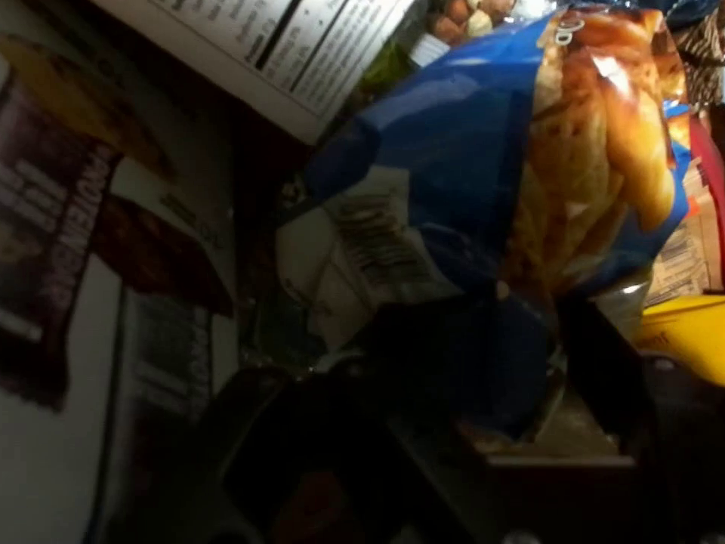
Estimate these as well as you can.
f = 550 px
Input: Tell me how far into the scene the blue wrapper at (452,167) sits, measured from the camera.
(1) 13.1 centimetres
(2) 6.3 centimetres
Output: 1
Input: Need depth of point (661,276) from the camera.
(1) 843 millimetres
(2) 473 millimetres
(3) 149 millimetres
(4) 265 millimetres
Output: 4
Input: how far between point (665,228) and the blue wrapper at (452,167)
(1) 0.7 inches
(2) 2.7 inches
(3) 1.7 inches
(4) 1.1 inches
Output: 2
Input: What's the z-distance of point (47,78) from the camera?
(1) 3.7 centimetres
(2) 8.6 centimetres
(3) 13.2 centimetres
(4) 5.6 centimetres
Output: 3
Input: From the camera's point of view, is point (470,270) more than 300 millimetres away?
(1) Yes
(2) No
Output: 2
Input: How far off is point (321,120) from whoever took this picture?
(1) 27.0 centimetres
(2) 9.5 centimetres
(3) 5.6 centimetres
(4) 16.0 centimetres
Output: 4
